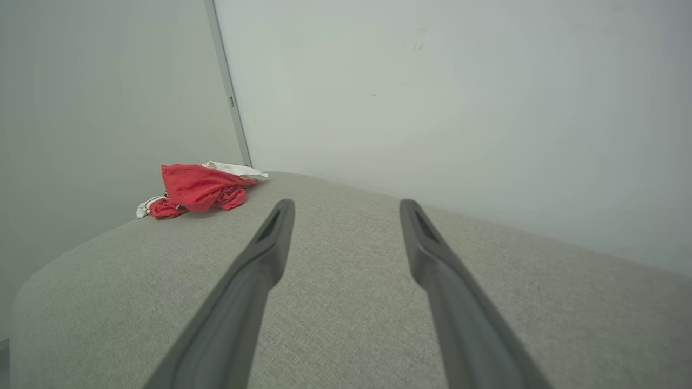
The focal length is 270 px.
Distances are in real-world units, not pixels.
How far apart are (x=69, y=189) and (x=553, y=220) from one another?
1157mm

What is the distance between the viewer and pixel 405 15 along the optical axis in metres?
0.528

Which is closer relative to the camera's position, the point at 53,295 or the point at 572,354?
the point at 572,354

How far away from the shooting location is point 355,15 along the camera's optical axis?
591 mm

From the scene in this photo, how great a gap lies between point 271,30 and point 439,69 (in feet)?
1.696

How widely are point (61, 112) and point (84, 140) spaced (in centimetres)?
8.2

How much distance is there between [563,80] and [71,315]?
75.3cm

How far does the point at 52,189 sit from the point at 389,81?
899mm

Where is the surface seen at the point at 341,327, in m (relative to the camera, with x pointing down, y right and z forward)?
(0.124, -0.002, 0.237)

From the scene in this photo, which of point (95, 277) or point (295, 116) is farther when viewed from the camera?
point (295, 116)

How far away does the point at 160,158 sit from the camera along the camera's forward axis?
2.767ft

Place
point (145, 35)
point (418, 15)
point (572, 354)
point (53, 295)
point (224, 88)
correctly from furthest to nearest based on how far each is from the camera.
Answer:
point (224, 88) > point (145, 35) > point (418, 15) > point (53, 295) > point (572, 354)

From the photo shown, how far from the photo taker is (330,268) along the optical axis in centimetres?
30.8

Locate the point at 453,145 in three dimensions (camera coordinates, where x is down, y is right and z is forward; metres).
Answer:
(-0.097, 0.233, 0.560)

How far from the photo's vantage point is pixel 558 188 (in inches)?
18.48

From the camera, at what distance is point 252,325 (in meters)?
0.068

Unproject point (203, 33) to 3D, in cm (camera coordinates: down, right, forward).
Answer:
(-51.8, -46.5, 85.5)

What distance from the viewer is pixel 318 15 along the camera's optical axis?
648 mm

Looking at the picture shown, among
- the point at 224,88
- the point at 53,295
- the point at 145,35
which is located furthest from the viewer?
the point at 224,88

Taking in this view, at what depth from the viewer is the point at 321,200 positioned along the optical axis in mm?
481

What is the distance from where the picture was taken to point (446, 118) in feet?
1.803

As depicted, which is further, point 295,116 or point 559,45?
point 295,116

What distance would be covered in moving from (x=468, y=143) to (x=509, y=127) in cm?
7.9
